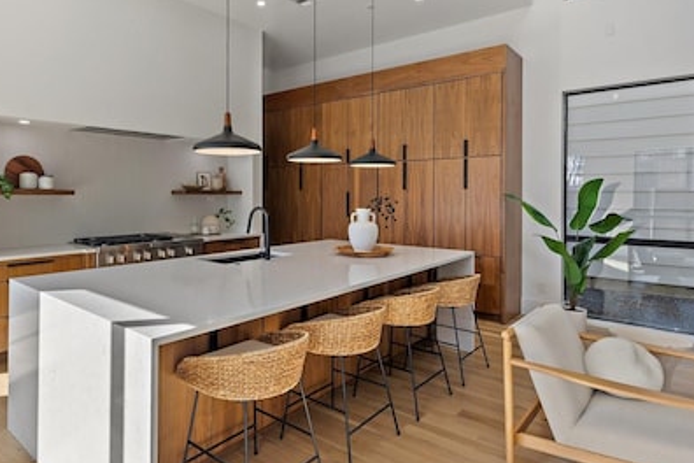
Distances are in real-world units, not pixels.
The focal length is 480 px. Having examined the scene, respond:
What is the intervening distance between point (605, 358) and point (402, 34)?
15.1 feet

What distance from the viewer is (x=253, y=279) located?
8.67 ft

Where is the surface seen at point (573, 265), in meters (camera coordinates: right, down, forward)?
(1.82, 0.26, 4.31)

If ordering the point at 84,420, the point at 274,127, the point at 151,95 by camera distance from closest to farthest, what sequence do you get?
the point at 84,420 → the point at 151,95 → the point at 274,127

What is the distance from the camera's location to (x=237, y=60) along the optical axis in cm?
534

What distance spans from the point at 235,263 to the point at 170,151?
2777mm

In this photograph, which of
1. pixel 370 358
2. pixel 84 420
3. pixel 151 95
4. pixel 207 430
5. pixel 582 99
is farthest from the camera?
pixel 582 99

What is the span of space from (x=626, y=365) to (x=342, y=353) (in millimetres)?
1386

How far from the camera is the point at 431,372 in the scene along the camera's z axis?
3731 millimetres

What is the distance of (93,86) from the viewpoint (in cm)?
395

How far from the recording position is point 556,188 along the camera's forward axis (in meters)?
5.33

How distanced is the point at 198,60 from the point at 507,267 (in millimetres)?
3832

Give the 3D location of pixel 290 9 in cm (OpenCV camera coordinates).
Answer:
(-63, -239, 502)

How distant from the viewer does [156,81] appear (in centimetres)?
450

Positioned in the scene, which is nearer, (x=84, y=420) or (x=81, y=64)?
(x=84, y=420)

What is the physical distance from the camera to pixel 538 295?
5492mm

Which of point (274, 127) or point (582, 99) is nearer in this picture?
point (582, 99)

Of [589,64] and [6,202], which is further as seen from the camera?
[589,64]

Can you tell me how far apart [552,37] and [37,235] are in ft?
18.3

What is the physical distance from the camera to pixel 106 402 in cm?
174

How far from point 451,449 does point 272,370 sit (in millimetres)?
1258

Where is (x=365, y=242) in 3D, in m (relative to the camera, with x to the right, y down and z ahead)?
(0.11, 0.08, 3.69)

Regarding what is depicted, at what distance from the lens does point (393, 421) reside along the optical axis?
115 inches
